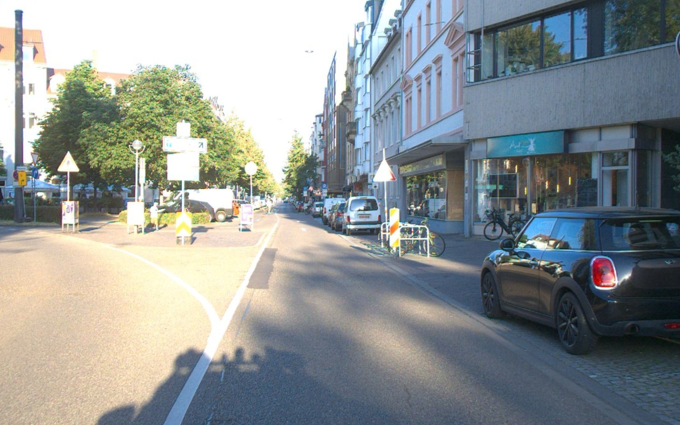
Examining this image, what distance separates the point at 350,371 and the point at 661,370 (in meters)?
2.85

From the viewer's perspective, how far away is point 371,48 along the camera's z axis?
63200mm

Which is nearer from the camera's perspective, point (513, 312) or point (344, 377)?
point (344, 377)

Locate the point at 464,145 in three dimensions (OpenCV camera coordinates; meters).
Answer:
(5.00, -2.58, 30.46)

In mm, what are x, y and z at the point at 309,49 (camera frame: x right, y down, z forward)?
(-1444, -7496, 36123)

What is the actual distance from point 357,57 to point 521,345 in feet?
214

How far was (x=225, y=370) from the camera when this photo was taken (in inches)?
273

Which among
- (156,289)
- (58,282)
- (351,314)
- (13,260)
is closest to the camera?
(351,314)

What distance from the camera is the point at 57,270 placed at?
1665cm

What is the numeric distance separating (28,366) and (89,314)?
3.08 m

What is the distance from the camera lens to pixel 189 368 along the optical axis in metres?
6.86

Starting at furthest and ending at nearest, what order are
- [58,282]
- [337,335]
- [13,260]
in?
1. [13,260]
2. [58,282]
3. [337,335]

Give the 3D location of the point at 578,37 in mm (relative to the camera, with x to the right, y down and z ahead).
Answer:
(9246, -6485, 29440)

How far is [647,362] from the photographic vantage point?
7443mm

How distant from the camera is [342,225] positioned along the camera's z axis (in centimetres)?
4113

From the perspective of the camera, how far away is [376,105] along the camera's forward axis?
61.7 m

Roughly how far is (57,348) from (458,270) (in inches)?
425

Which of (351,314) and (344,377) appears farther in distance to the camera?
(351,314)

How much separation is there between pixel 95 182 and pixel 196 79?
44.6ft

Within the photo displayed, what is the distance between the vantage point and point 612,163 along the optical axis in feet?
79.2

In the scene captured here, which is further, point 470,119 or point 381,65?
point 381,65

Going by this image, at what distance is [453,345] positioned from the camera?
819cm

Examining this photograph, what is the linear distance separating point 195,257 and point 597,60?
44.4 ft
